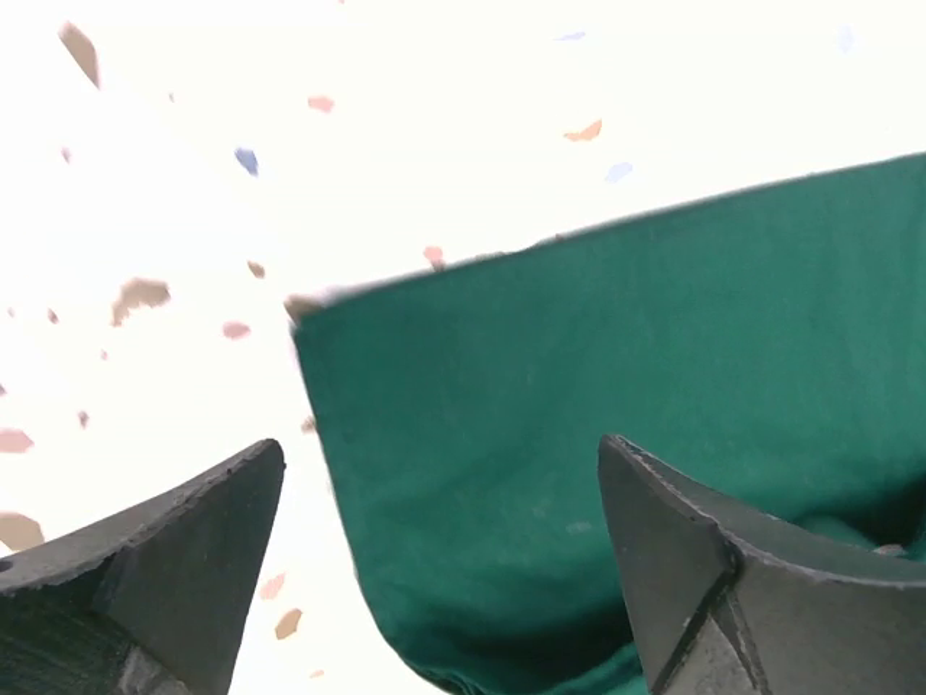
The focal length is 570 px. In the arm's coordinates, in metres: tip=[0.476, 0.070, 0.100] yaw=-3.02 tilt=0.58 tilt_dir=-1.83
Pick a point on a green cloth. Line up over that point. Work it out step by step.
Green cloth: pixel (741, 333)
Spot straight below the gripper: (399, 351)
Offset right in the image ≈ 0.162 m
Offset up in the image ≈ -0.002 m
Image right, in the arm's axes = (cos(yaw), sin(yaw)) = (cos(-3.02), sin(-3.02)) = (-0.993, -0.121)
Image up, in the arm's axes = (-sin(yaw), cos(yaw)) = (0.121, -0.993)
Move = offset right × image right + offset up × image up = 0.162 × (-0.993, -0.121) + (-0.002) × (0.121, -0.993) = (-0.161, -0.018) m
New position = tip + move = (0.476, 0.070) + (-0.161, -0.018) = (0.315, 0.052) m
Distance to move = √((-0.161)² + (-0.018)²) = 0.162 m
Lined up before the move (within 0.02 m)? 0.162 ≥ 0.02, so no
